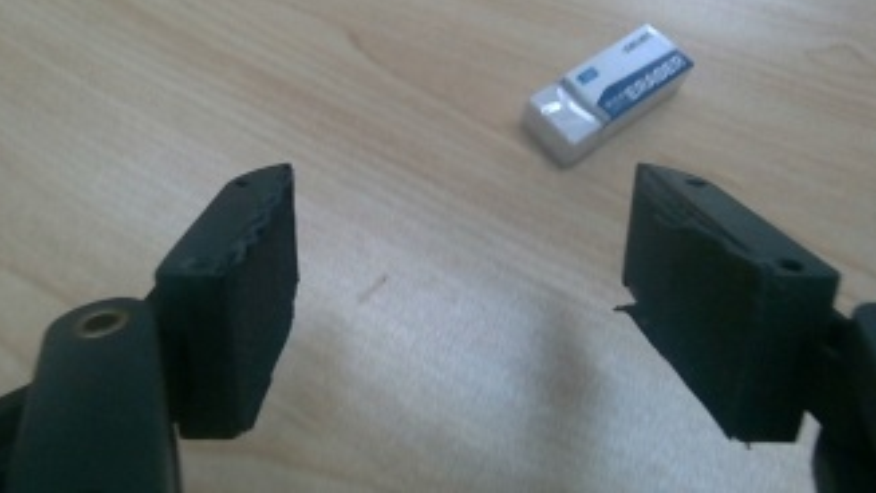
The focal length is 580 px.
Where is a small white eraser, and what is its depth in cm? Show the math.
Position in the image: (630, 76)
Endpoints: (538, 139), (674, 44)
Size in the image = √((674 − 538)² + (139 − 44)²) = 166 px
Actual size ≈ 4.4 cm
Depth = focal length × actual size ÷ size in the image = 580 × 4.4 ÷ 166 = 15.4 cm
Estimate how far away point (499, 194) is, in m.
0.143
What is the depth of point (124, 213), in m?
0.141
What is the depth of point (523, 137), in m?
0.151
